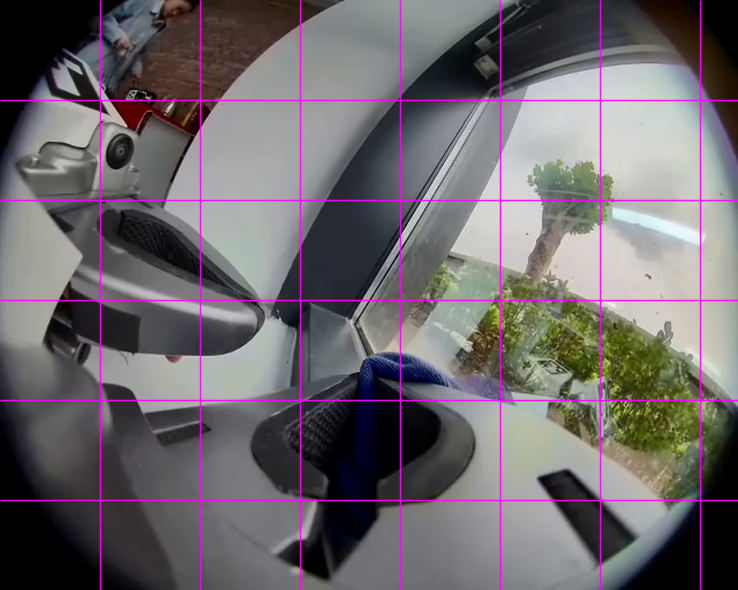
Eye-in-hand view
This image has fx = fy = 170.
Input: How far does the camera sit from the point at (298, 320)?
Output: 26.2 centimetres
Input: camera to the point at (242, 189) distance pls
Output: 20.3 centimetres
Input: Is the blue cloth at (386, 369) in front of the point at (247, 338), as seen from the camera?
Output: no
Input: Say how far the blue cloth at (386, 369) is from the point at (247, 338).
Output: 7.5 centimetres
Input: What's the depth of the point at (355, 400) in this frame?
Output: 9.5 centimetres
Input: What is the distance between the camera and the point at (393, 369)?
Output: 9.7 centimetres
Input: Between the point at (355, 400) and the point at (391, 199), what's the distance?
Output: 24.2 centimetres
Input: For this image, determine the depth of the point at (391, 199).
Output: 23.0 centimetres
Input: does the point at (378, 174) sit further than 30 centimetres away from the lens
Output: no
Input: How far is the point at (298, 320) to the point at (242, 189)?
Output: 22.3 centimetres
